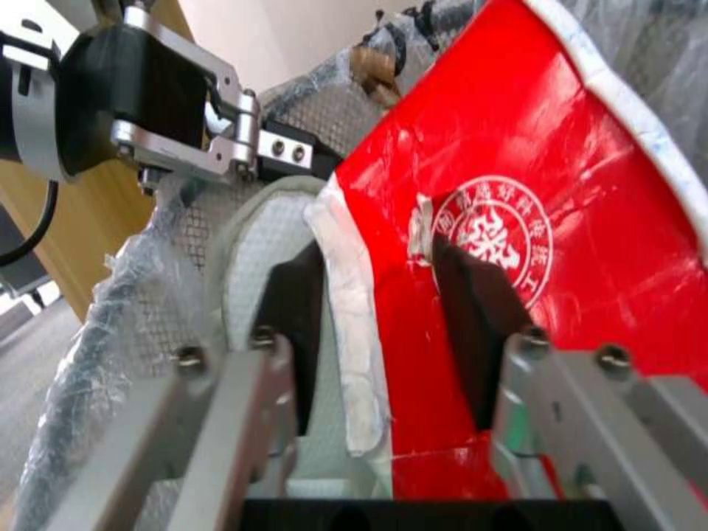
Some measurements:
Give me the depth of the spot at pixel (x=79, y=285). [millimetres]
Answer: 437 mm
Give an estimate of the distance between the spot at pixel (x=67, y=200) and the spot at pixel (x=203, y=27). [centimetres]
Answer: 65 cm
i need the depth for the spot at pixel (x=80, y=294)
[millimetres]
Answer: 437 mm
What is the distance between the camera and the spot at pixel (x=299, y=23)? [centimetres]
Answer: 84 cm
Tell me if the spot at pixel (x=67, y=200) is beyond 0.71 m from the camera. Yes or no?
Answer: no
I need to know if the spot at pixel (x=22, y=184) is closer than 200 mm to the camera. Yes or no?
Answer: no
